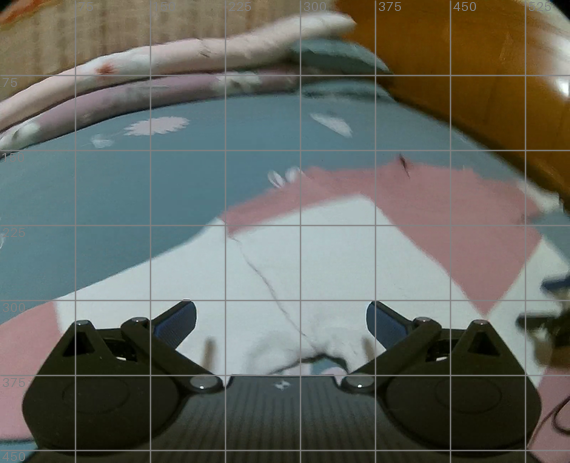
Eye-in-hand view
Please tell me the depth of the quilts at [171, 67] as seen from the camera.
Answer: ~613 mm
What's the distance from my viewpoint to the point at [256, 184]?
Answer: ~305 mm
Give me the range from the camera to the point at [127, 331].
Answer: ~76 mm
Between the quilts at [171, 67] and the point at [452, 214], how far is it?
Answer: ~793 mm
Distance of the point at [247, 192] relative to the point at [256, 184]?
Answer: ~20 mm
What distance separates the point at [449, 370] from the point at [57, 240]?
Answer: ~343 mm
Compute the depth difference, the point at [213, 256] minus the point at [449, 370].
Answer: ~160 mm
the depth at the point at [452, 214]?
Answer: ~276 mm
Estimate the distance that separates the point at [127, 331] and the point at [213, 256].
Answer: ~138 mm
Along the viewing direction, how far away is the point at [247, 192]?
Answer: ~292 mm
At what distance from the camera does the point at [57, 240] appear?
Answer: ~220 mm
